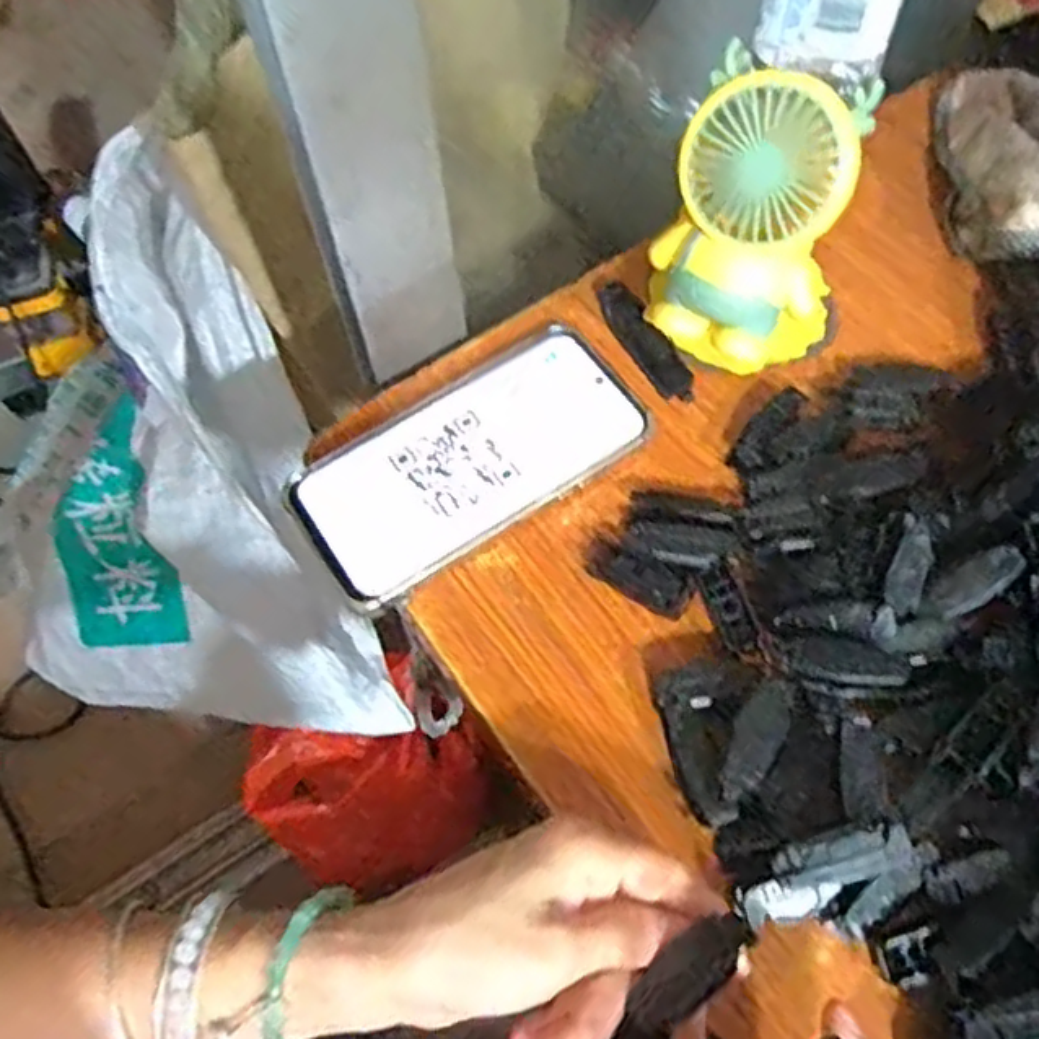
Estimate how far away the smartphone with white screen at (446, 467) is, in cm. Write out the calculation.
Edge pixels: (321, 555), (613, 372)
Physical size: about 16.4 cm
Apparent size = sqrt((613 - 321)^2 + (555 - 372)^2) = 345 px
Focal length: about 950 px
Depth = focal length * physical size / apparent size = 950 * 16.4 / 345 = 45.2 cm
